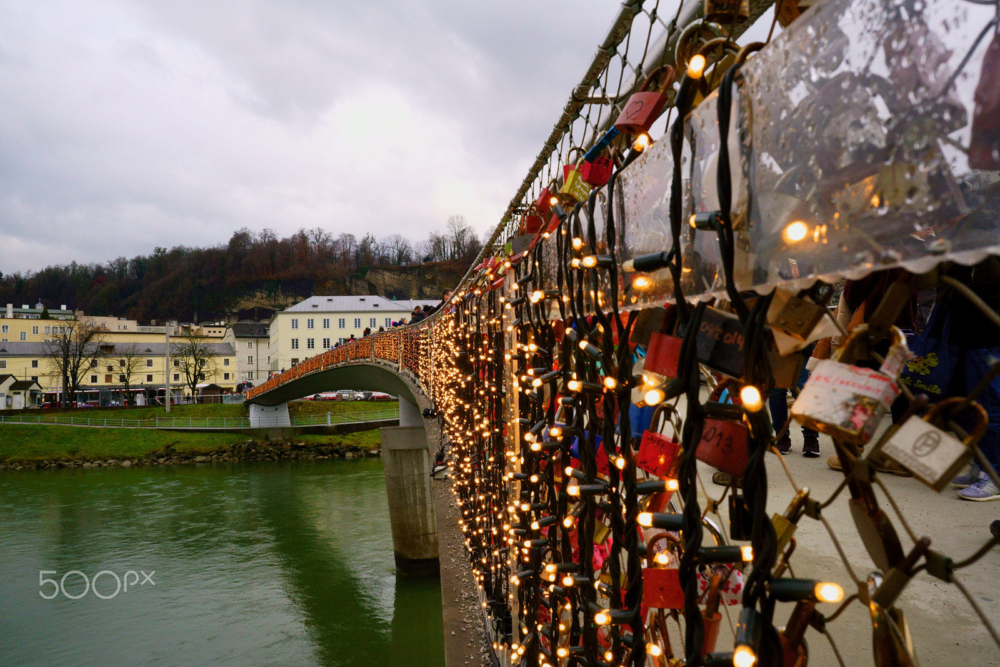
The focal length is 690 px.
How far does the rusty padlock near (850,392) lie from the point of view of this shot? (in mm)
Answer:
340 millimetres.
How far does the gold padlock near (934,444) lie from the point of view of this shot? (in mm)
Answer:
315 millimetres.
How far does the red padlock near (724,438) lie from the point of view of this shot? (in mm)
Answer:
463 millimetres.
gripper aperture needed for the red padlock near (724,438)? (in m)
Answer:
0.033 metres.
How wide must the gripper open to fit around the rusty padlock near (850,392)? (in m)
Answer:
0.042 metres.
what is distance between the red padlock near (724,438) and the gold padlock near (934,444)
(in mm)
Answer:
156 millimetres.
